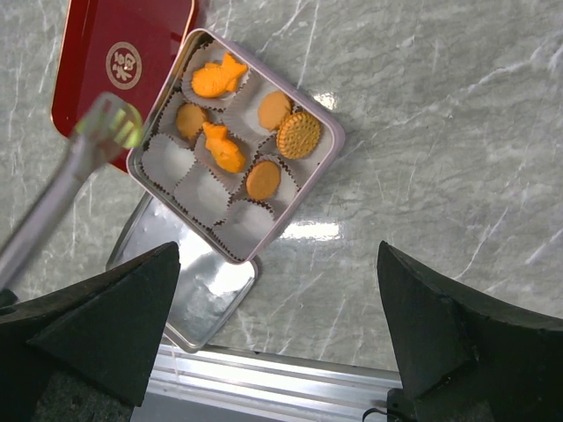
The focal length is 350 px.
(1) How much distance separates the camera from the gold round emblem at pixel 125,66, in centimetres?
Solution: approx. 42.8 cm
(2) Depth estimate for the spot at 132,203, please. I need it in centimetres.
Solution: approx. 47.4 cm
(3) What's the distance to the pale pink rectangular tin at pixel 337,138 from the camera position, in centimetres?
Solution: approx. 31.9 cm
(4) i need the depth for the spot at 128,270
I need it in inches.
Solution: approx. 4.2 in
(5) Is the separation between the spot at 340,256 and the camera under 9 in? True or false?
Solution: false
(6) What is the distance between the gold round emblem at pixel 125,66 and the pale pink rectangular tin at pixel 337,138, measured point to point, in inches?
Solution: approx. 11.5 in
